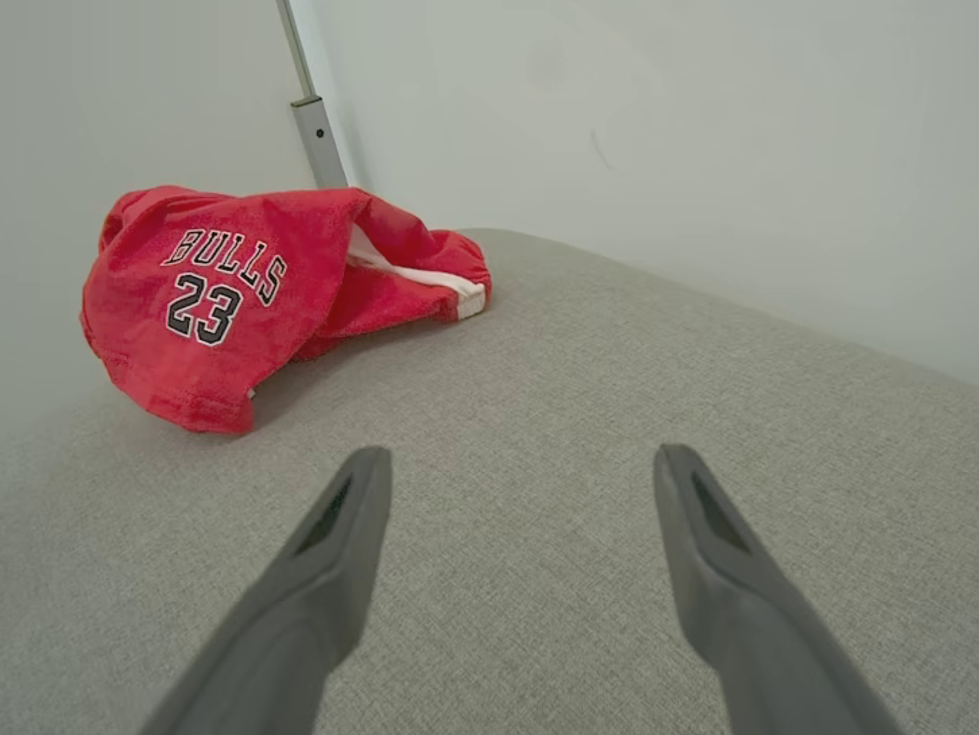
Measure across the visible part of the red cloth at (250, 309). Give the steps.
Actual size ≈ 20.4 cm
Edge pixels: (83, 307), (474, 313)
Size in the image = √((474 - 83)² + (313 - 307)²) = 391 px
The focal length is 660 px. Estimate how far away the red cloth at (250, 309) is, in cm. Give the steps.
Depth = focal length · actual size / size in the image = 660 · 20.4 / 391 = 34.4 cm
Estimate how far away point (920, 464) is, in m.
0.267
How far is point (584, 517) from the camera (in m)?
0.256
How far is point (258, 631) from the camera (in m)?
0.070
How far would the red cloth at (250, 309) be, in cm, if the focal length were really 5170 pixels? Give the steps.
Depth = focal length · actual size / size in the image = 5170 · 20.4 / 391 = 269.7 cm
